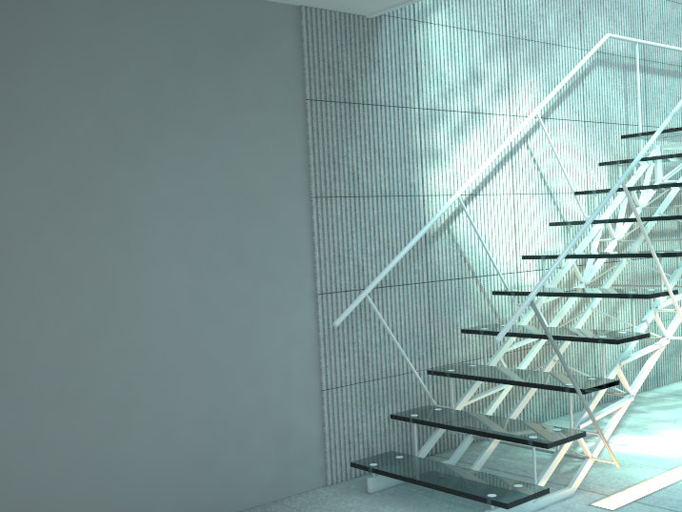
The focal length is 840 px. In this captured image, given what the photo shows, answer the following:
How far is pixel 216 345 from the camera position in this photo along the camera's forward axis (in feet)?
10.6

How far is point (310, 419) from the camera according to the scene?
350 centimetres

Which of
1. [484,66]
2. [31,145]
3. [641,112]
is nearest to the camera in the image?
[31,145]

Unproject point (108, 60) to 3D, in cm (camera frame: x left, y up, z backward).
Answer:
(81, 68, -297)

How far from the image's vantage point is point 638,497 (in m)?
3.16

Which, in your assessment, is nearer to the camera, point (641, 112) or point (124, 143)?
point (124, 143)

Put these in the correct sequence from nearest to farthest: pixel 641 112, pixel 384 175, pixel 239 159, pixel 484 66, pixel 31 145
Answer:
1. pixel 31 145
2. pixel 239 159
3. pixel 384 175
4. pixel 484 66
5. pixel 641 112

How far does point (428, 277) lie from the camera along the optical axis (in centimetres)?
394

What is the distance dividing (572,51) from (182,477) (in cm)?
313

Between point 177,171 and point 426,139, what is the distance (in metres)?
1.30

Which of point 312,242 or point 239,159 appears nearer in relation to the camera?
point 239,159

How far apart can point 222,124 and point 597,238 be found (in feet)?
7.22

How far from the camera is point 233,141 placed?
10.8ft

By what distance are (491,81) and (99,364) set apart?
2412 mm

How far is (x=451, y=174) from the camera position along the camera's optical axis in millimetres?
4041

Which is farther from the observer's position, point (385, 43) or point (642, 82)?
point (642, 82)

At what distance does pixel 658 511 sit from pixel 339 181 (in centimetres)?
179

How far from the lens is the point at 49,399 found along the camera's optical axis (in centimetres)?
282

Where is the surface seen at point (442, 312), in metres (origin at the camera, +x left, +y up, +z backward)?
(-0.48, -0.27, -3.99)

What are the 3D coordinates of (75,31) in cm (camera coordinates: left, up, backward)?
(90, 76, -290)

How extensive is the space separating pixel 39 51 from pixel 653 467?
2885mm

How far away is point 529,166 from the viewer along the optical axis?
174 inches

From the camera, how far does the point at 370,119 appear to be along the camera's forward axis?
3718mm
